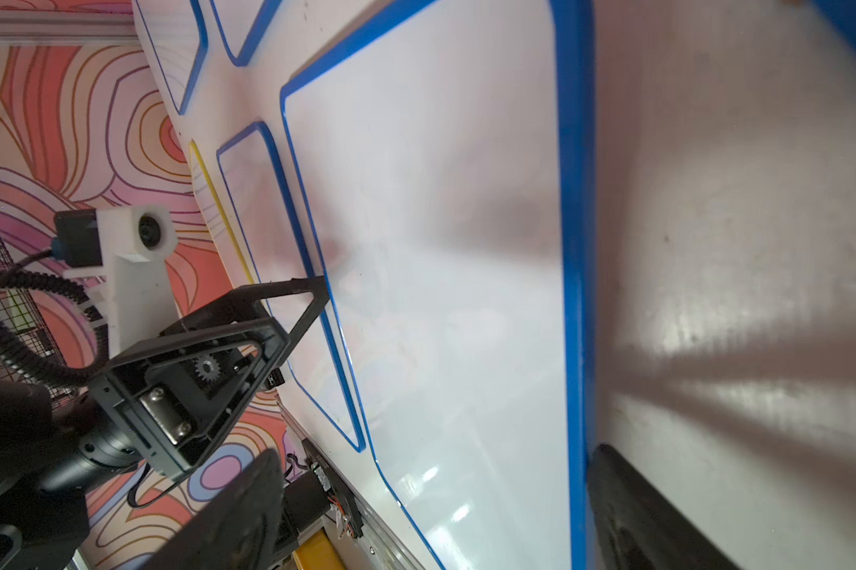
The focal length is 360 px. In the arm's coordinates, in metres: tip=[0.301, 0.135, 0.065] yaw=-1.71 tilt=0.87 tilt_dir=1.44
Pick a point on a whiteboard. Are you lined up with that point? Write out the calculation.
Whiteboard: pixel (439, 121)
Going straight down, the gripper lands at: (559, 371)
Gap right in the picture: about -0.058 m
Gap up in the picture: about 0.074 m
Picture right, in the arm's axes = (cos(yaw), sin(yaw)) = (cos(-1.71), sin(-1.71)) = (-0.139, -0.990)
Picture up, in the arm's axes = (-sin(yaw), cos(yaw)) = (0.990, -0.139)
Move = gap right * picture right + gap up * picture up = -0.058 * (-0.139, -0.990) + 0.074 * (0.990, -0.139) = (0.081, 0.047) m
New position = tip + move = (0.301, 0.135) + (0.081, 0.047) = (0.382, 0.182) m
Length of the move = sqrt(0.081^2 + 0.047^2) = 0.094 m
Lined up (within 0.02 m)? 0.094 >= 0.02, so no
